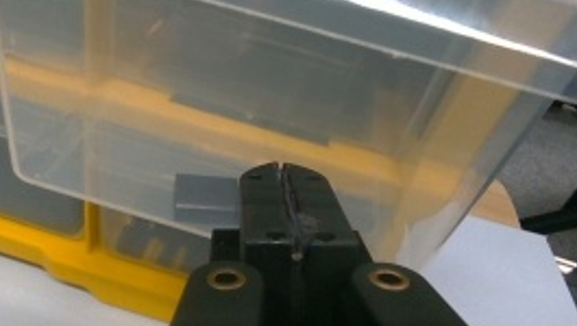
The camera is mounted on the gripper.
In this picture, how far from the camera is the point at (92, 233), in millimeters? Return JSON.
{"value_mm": 214}
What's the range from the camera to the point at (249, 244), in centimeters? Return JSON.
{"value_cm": 8.0}
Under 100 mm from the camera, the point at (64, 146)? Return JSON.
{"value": false}
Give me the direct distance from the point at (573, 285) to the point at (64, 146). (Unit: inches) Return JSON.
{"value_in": 59.1}
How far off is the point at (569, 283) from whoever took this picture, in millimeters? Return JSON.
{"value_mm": 1346}
